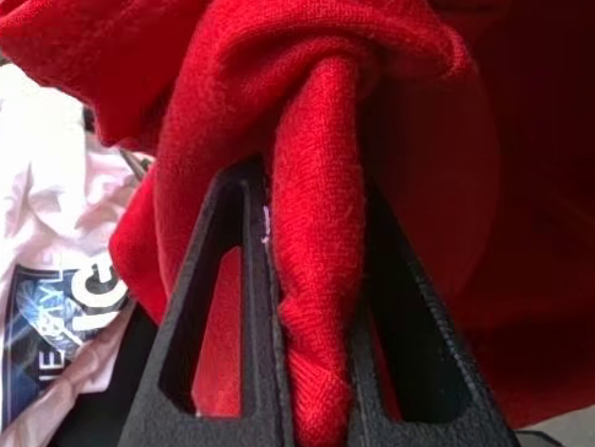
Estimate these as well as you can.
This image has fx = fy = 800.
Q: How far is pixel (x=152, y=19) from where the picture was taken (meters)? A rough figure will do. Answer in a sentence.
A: Looking through the camera, pixel (x=152, y=19) is about 0.11m away.
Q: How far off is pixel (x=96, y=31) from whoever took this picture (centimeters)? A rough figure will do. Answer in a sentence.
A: From the viewpoint of this photo, pixel (x=96, y=31) is 11cm away.
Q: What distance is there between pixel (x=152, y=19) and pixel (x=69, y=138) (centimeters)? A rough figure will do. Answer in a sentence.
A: The real-world distance between pixel (x=152, y=19) and pixel (x=69, y=138) is approximately 48cm.
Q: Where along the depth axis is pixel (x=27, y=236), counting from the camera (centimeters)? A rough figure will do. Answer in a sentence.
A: Relative to the camera, pixel (x=27, y=236) sits at a depth of 57cm.
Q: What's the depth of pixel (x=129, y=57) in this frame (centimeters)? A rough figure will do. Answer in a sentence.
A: Along the camera's viewing axis, pixel (x=129, y=57) is 12cm out.
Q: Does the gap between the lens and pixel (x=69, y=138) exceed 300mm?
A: Yep.
